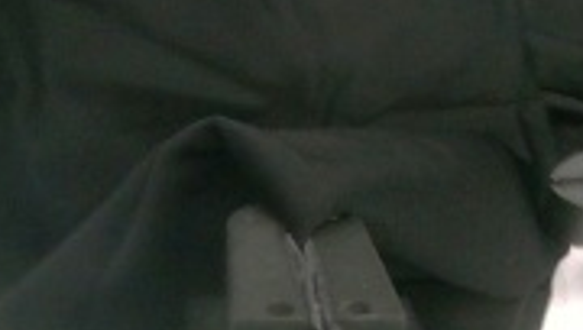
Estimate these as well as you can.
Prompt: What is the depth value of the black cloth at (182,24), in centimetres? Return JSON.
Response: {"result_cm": 16.7}

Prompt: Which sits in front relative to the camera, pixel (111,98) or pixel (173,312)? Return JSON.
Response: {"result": "pixel (173,312)"}

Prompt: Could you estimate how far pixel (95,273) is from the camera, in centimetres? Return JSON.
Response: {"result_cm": 11.3}

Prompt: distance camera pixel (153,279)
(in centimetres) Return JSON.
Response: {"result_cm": 11.5}

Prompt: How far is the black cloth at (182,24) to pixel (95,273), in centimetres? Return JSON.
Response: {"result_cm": 7.4}

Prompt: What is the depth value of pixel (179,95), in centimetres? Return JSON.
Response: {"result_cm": 15.9}

